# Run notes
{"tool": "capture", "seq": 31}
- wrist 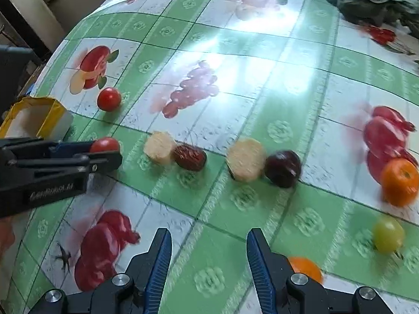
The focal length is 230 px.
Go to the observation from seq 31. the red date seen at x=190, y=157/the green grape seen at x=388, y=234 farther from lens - the red date
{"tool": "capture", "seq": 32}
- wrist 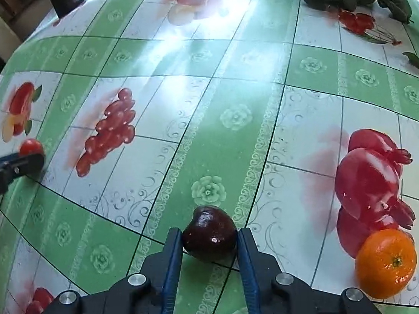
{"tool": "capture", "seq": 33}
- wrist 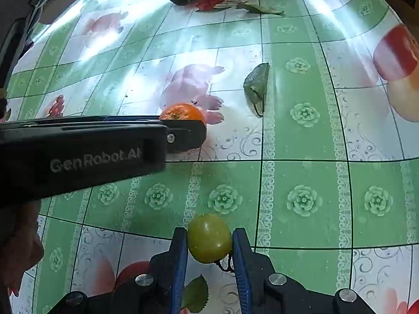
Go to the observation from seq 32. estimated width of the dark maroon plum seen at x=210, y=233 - 3 centimetres
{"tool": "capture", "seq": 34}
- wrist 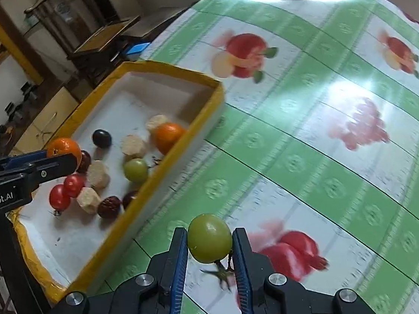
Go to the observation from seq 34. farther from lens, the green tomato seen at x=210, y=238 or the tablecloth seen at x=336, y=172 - the tablecloth
